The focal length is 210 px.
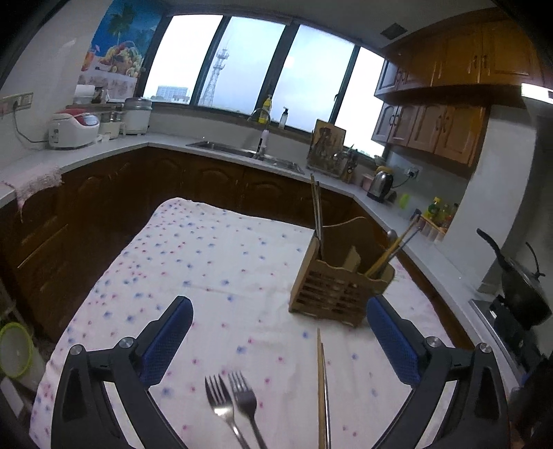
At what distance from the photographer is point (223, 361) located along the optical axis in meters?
0.291

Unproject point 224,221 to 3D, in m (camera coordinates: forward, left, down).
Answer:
(0.635, 0.158, -0.032)

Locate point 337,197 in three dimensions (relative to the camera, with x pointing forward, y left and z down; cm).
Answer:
(149.5, -42.7, -25.4)

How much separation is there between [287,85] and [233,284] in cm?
198.0

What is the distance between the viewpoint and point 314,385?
28.6cm

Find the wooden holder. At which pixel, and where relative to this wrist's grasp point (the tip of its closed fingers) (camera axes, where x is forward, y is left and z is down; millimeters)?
[340, 280], offset (232, -112, 49)

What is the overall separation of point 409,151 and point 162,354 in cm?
198.1

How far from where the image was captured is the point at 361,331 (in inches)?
16.36

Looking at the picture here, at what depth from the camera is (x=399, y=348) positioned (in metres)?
0.068

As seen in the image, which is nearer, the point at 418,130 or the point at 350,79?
the point at 418,130

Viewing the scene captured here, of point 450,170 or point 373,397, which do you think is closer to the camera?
point 373,397

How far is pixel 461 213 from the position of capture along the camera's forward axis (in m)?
0.885

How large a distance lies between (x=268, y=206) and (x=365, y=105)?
5.076 ft

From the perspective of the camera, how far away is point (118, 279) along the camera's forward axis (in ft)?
1.068

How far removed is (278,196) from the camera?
146.0 cm

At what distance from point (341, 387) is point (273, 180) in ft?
4.209

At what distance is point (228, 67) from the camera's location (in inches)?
61.49

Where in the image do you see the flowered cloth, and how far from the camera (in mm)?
(214, 262), 470 mm

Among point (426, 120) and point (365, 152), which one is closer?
point (426, 120)
